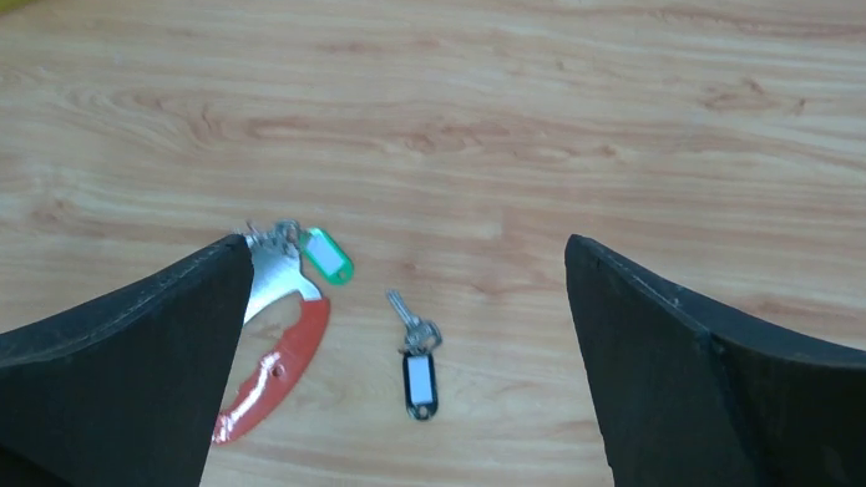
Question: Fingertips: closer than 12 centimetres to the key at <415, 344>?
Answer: Nope

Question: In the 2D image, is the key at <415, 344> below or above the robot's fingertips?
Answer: Below

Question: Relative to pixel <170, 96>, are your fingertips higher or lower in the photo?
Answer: Lower

